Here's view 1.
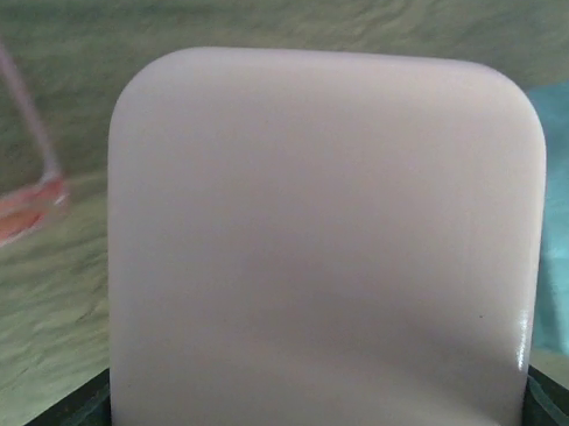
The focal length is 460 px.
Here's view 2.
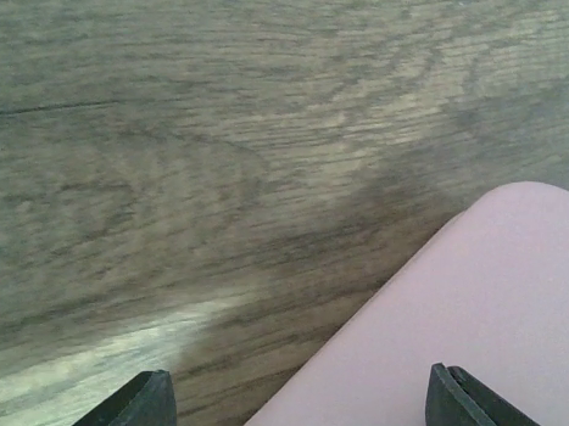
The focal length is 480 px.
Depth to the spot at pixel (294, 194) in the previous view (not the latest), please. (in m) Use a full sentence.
The picture puts the spot at pixel (294, 194) in the previous view (not the latest) at a depth of 0.070 m.
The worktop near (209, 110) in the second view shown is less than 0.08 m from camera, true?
no
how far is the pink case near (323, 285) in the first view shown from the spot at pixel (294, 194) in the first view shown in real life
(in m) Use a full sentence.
The estimated distance from the pink case near (323, 285) in the first view shown to the spot at pixel (294, 194) in the first view shown is 0.015 m.
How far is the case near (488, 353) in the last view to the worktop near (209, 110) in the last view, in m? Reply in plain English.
Straight-line distance, the case near (488, 353) in the last view to the worktop near (209, 110) in the last view: 0.090 m.
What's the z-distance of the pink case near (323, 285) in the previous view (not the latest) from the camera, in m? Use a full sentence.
The pink case near (323, 285) in the previous view (not the latest) has a depth from the camera of 0.071 m.
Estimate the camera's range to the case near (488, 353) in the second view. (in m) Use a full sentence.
Measured from the camera, the case near (488, 353) in the second view is 0.099 m away.
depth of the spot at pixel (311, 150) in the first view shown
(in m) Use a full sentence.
The depth at the spot at pixel (311, 150) in the first view shown is 0.070 m.
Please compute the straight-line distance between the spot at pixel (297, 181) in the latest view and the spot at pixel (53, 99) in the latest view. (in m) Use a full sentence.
A string stretched from the spot at pixel (297, 181) in the latest view to the spot at pixel (53, 99) in the latest view would measure 0.065 m.
